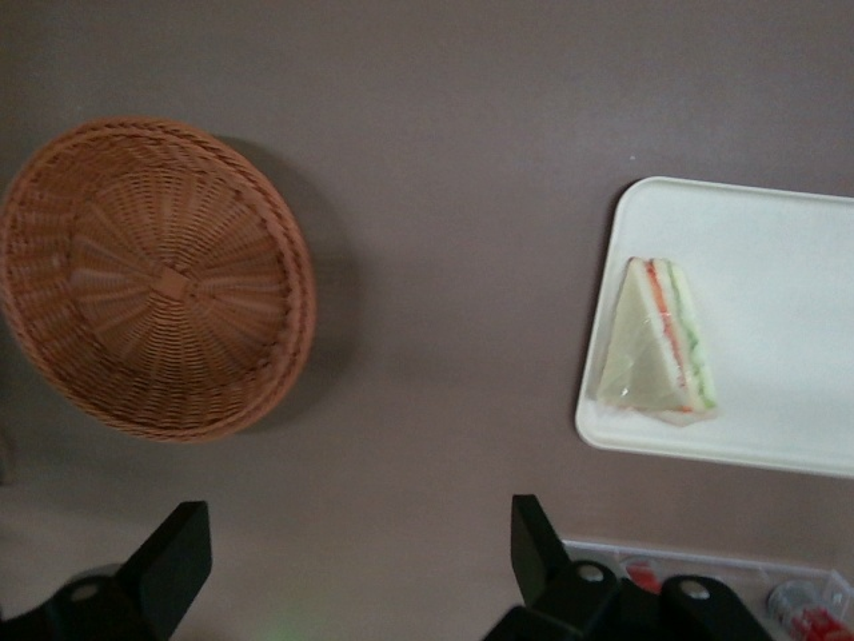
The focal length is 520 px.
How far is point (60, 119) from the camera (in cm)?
47.9
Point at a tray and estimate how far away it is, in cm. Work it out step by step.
Position in the image: (787, 294)
Edges: (712, 461), (743, 188)
Span in the image = √((743 - 712)² + (461 - 188)²) = 275 px
Physical span ≈ 26.9 cm
Depth = focal length × physical span / span in the image = 520 × 26.9 / 275 = 50.9 cm
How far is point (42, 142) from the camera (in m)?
0.486
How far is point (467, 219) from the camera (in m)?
0.483
